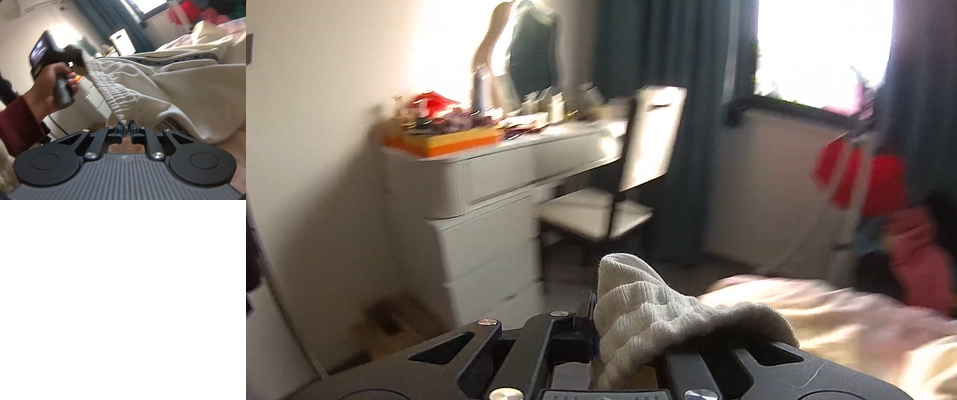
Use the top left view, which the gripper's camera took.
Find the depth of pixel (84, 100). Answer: 3.8 feet.
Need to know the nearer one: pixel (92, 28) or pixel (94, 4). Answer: Pixel (94, 4).
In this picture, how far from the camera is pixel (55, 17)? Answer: 4.2 feet.
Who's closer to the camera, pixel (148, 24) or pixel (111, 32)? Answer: Pixel (148, 24).
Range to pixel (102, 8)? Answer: 4.9 feet.
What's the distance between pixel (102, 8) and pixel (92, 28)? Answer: 1.5 feet.
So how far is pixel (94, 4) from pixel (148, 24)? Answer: 3.4 feet.
